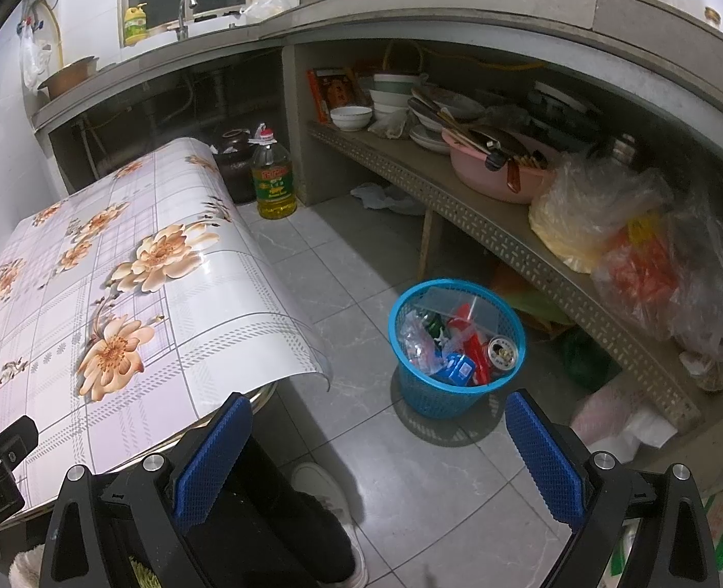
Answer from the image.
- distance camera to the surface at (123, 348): 7.9 inches
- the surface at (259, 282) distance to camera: 10.5 inches
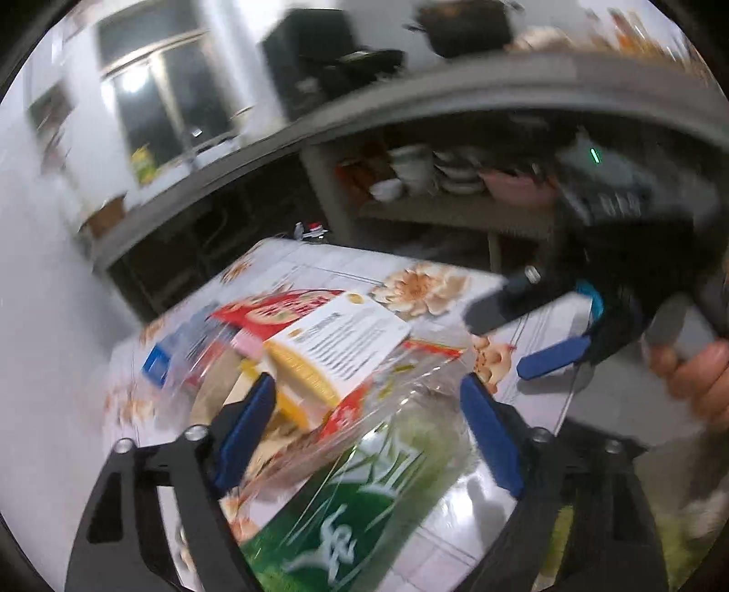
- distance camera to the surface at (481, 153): 30.3 inches
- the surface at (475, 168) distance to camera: 27.3 inches
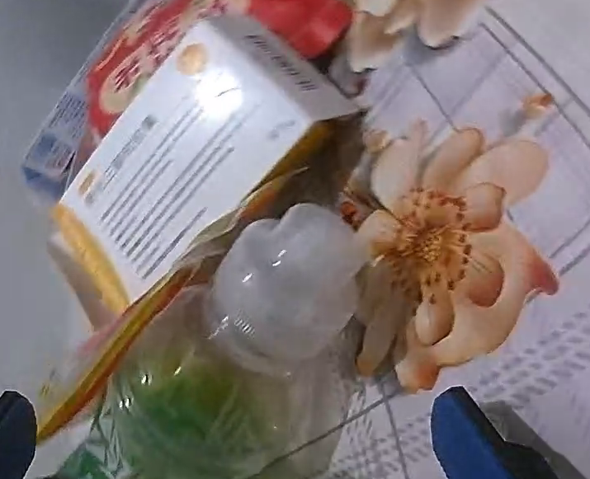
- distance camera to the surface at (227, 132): 8.0 inches
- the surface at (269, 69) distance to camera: 7.9 inches
